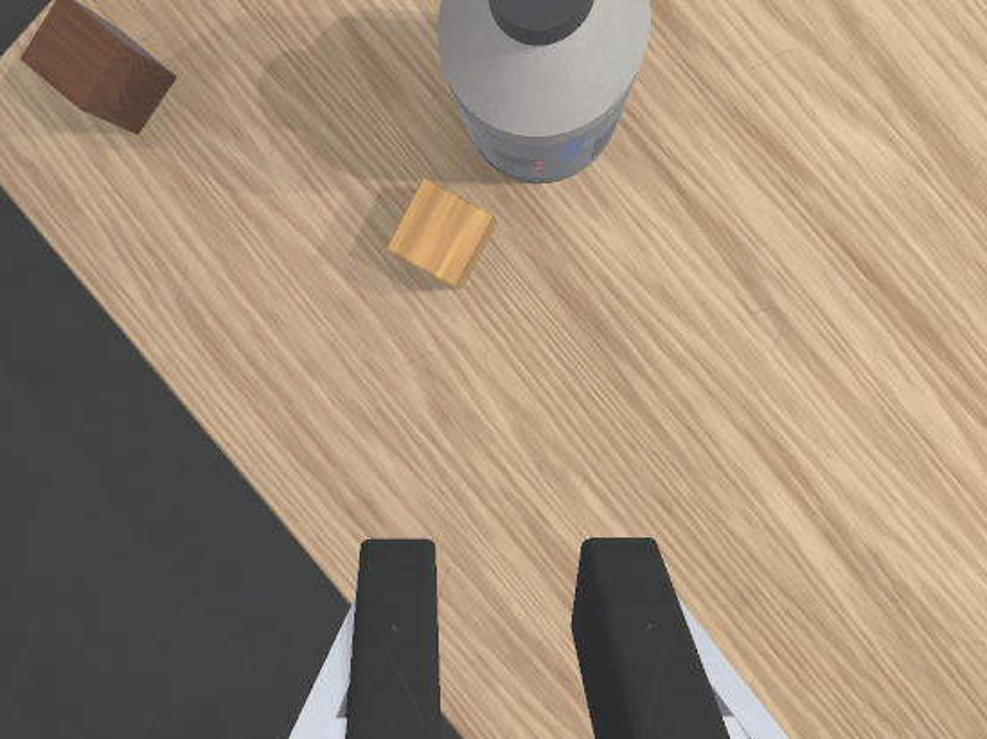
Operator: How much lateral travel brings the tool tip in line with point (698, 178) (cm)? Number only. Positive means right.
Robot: 11.0
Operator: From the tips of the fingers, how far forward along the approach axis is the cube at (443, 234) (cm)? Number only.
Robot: 25.6
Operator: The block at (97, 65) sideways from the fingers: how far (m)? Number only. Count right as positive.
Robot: -0.140
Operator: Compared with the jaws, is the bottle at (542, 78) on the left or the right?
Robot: right
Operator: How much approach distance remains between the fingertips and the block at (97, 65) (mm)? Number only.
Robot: 287
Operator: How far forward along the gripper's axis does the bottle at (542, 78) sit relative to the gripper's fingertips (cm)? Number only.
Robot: 18.8
